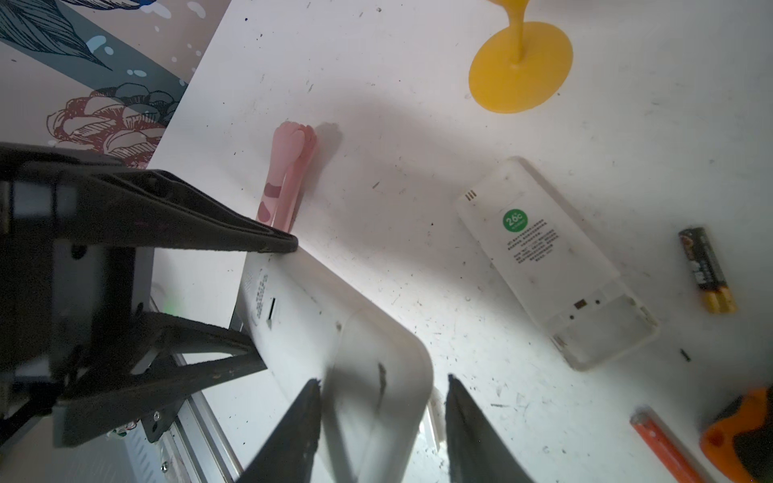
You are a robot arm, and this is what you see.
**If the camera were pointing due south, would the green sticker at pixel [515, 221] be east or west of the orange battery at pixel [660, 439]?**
East.

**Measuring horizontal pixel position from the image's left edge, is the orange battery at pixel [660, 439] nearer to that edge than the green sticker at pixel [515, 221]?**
No.

